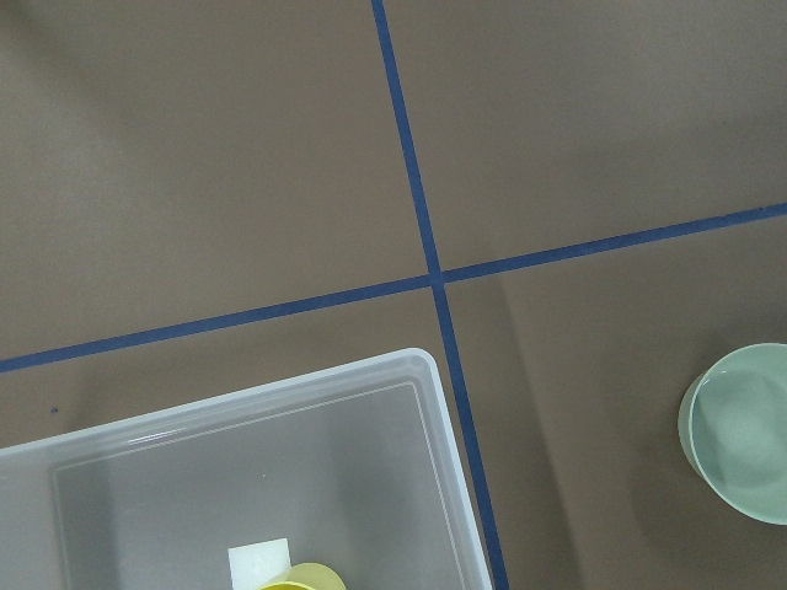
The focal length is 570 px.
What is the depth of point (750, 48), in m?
0.475
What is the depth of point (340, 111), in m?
0.483
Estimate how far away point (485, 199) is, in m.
0.464
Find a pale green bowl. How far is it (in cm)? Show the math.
Pixel: (733, 408)
Opposite edges: (732, 353), (732, 505)
Apparent size = 505 - 353 = 152 px
True size ≈ 10.9 cm
Depth = focal length × true size / apparent size = 570 × 10.9 / 152 = 40.9 cm
